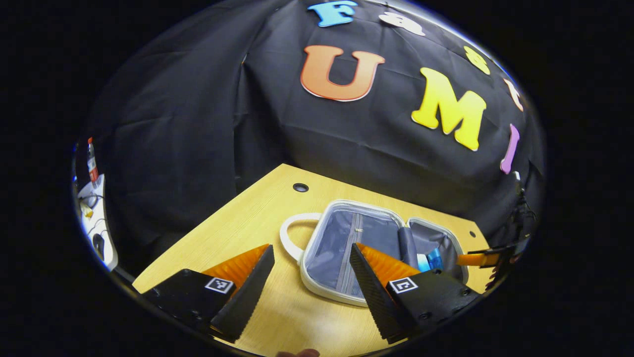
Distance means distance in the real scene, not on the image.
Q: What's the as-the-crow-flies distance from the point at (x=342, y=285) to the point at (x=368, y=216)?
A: ~22.5 cm
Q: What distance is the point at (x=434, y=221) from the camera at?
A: The depth is 49.8 cm.
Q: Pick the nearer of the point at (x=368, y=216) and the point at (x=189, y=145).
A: That's the point at (x=368, y=216).
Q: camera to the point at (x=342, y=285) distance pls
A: About 19.1 cm from the camera.
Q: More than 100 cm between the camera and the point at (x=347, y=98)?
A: no
